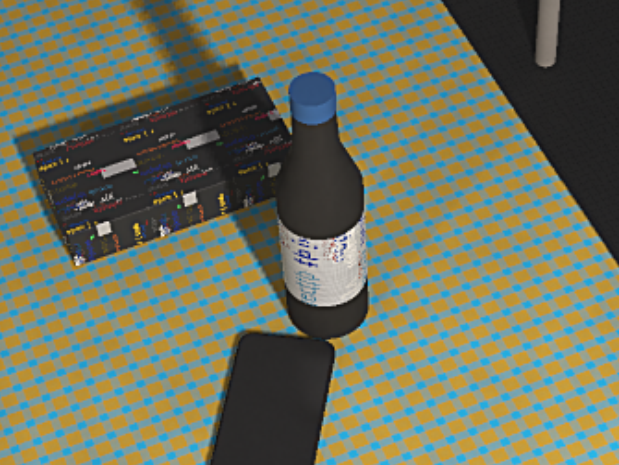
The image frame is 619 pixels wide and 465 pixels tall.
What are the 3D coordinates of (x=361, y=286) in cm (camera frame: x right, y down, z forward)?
(3.7, 3.9, 128.1)

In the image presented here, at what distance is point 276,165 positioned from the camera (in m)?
1.367

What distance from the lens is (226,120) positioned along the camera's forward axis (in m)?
1.396

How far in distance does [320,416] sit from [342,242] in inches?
4.95

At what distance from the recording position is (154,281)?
1349 millimetres

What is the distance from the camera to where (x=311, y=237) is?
1.216 meters

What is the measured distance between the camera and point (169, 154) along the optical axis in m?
1.378

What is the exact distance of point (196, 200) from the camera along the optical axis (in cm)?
136.0

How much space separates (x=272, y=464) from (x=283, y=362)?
3.34 inches

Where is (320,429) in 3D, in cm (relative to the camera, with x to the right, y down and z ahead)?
(0.8, 13.7, 125.2)

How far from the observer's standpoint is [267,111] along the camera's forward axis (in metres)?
1.400

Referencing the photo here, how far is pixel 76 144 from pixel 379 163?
0.236 meters

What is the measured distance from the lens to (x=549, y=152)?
238.6cm

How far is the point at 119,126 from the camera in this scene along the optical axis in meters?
1.399

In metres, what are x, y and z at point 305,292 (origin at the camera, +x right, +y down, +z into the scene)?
(-0.003, 0.042, 1.268)
